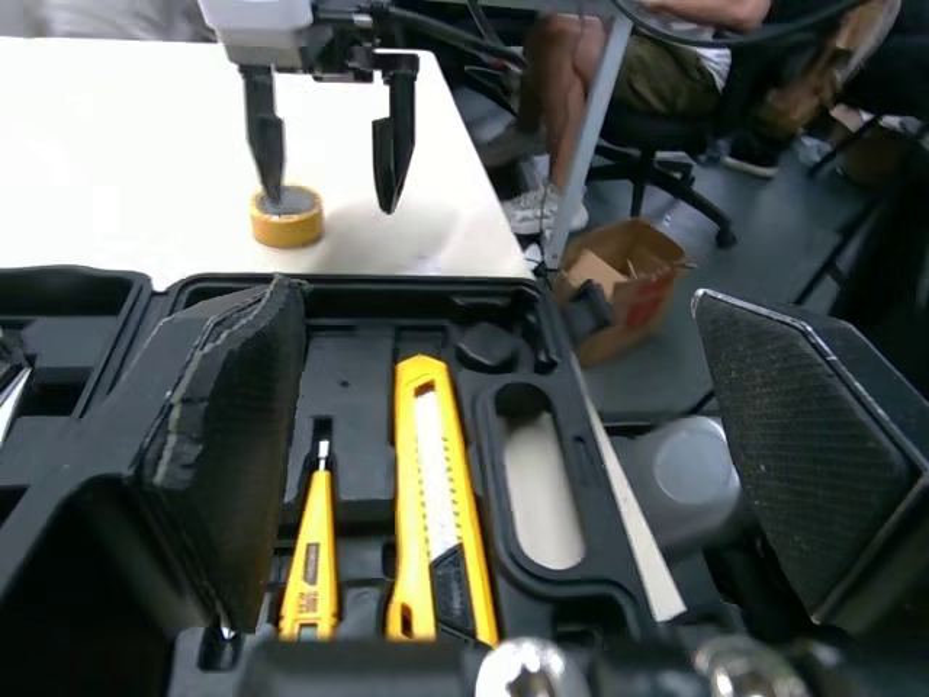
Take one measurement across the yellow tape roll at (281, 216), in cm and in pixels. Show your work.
True size ~ 4.5 cm
Edges: (251, 221), (321, 211)
Apparent size = sqrt((321 - 251)**2 + (221 - 211)**2) = 71 px
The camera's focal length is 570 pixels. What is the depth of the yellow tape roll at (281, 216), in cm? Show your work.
Depth = focal length * true size / apparent size = 570 * 4.5 / 71 = 36.1 cm
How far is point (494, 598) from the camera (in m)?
0.200
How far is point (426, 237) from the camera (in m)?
0.409
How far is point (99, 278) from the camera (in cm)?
27.9
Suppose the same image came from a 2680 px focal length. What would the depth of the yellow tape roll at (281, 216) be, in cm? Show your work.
Depth = focal length * true size / apparent size = 2680 * 4.5 / 71 = 169.9 cm
